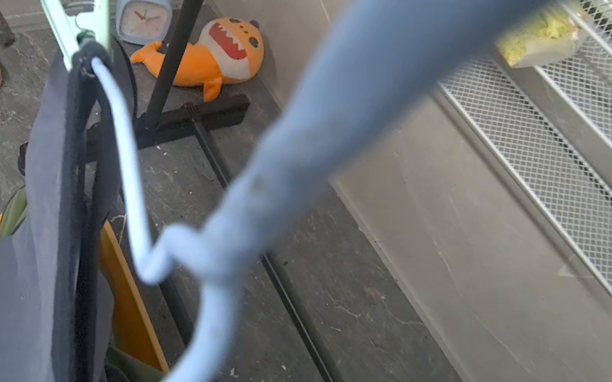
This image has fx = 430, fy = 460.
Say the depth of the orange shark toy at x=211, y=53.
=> The distance from the camera to the orange shark toy at x=211, y=53 is 71.5 centimeters.
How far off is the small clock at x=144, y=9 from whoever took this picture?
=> The depth of the small clock at x=144, y=9 is 67.2 centimeters.
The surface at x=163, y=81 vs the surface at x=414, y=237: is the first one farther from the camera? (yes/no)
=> no
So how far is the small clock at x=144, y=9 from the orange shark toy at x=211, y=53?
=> Taking depth into account, the small clock at x=144, y=9 and the orange shark toy at x=211, y=53 are 13.1 centimeters apart.
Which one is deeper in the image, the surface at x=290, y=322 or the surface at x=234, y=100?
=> Of the pair the surface at x=234, y=100 and the surface at x=290, y=322, the one farther out is the surface at x=234, y=100.
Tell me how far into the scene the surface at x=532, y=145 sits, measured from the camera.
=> The surface at x=532, y=145 appears at a camera distance of 57.7 centimeters.
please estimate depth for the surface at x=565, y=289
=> In camera coordinates, the surface at x=565, y=289 has a depth of 65.4 centimeters.
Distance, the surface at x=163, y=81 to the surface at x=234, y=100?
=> The vector from the surface at x=163, y=81 to the surface at x=234, y=100 has a length of 19.1 centimeters.
